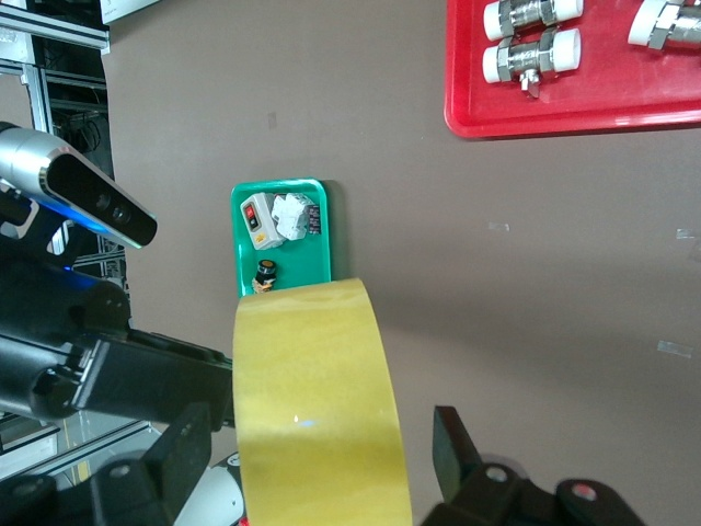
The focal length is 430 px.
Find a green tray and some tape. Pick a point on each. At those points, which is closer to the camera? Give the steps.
Green tray: at (302, 260), depth ~ 81.1 cm
Tape: at (314, 410), depth ~ 13.1 cm
Depths: 13.1 < 81.1
Closer: tape
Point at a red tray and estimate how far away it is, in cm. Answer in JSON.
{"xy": [624, 87], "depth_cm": 46.0}
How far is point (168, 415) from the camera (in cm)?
19.8
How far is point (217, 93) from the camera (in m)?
0.897
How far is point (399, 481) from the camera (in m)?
0.132
